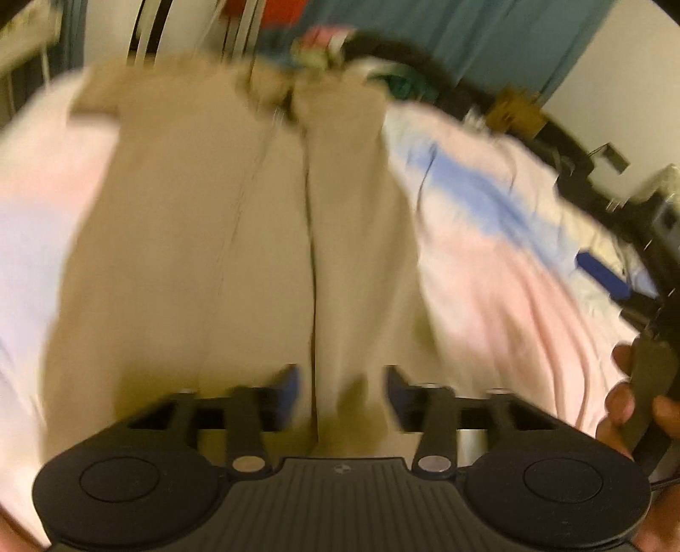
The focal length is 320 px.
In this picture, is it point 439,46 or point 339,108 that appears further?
point 439,46

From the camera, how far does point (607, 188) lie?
3.816 feet

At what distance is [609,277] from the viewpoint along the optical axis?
20.8 cm

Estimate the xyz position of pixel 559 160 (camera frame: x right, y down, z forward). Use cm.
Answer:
(93.4, -60.3, 105.2)

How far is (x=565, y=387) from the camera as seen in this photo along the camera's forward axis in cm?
30.6

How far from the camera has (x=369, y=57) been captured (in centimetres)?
93.8

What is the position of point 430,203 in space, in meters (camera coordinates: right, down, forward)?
(0.114, -0.127, 0.399)

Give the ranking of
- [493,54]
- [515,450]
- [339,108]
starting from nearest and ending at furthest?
[515,450] < [339,108] < [493,54]

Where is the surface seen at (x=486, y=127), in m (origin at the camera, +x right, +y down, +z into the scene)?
(0.690, -0.838, 1.271)

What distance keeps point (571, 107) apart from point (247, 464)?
214.9 cm

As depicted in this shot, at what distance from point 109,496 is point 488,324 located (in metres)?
0.335

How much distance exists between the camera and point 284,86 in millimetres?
400

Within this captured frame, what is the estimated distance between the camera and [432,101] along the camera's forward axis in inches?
42.43

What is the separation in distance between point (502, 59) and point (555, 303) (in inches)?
64.23

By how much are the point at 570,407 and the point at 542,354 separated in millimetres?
78

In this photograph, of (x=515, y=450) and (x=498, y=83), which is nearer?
(x=515, y=450)

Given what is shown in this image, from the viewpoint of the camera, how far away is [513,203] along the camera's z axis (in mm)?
519

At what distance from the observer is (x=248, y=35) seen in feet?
2.533

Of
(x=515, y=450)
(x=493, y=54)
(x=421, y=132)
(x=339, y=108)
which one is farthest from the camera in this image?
(x=493, y=54)

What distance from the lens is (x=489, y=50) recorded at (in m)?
1.162

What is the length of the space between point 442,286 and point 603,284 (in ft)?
0.537

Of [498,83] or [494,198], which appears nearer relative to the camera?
[494,198]

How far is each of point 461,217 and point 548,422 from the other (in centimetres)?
38.6
